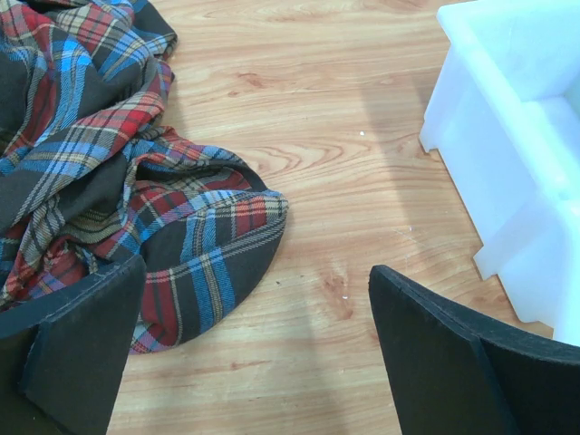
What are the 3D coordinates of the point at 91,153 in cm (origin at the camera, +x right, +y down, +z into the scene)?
(-10.0, -3.2, 18.9)

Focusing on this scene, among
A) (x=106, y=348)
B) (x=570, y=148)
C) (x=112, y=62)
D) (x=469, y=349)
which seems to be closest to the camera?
(x=469, y=349)

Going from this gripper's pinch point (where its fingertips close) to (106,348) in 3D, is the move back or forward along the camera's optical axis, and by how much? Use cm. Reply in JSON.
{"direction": "back", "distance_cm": 3.9}

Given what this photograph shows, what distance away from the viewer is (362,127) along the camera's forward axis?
280mm

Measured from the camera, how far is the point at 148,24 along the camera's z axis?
1.049 feet

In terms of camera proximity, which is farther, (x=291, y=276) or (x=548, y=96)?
(x=548, y=96)

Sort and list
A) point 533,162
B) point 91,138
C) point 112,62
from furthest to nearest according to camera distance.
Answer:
point 112,62 → point 91,138 → point 533,162

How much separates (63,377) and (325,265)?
0.528ft

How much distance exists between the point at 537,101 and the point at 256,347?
25.3 centimetres

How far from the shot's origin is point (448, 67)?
0.222 meters

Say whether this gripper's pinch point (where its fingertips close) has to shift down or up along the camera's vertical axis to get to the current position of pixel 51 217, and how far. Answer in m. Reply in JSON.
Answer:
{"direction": "up", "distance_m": 0.020}

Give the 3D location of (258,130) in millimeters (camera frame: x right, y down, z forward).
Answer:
(-23, -62, 281)

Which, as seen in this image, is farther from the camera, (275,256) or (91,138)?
(275,256)

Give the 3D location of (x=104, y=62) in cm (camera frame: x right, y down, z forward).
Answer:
(-11.9, -10.0, 24.2)

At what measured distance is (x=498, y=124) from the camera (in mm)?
193

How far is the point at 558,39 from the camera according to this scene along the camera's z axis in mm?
241

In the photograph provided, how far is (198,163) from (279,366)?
0.398ft

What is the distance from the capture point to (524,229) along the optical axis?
0.183 meters

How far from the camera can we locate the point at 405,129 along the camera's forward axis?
0.278 m

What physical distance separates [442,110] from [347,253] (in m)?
0.102

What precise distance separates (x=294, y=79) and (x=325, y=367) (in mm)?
212

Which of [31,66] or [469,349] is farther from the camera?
[31,66]

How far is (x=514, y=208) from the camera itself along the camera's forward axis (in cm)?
19.7

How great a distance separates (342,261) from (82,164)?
14.9cm

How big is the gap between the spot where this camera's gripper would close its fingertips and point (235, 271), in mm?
64

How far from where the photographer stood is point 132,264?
0.439 feet

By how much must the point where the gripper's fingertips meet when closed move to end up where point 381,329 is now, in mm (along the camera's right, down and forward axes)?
(44, 19, -10)
